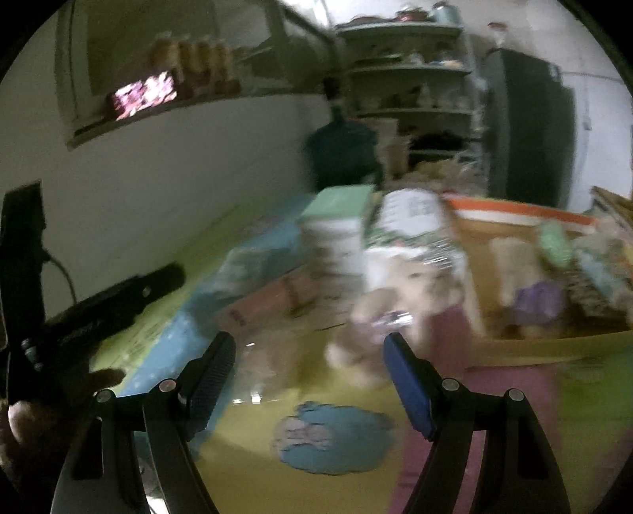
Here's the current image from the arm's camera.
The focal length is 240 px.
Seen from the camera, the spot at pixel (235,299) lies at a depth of 25 centimeters.
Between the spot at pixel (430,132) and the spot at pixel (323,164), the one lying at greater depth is the spot at pixel (430,132).
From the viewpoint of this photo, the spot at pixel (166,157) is 34 centimeters away.
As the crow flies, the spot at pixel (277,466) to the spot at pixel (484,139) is 222 centimeters.
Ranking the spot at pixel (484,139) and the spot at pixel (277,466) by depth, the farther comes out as the spot at pixel (484,139).
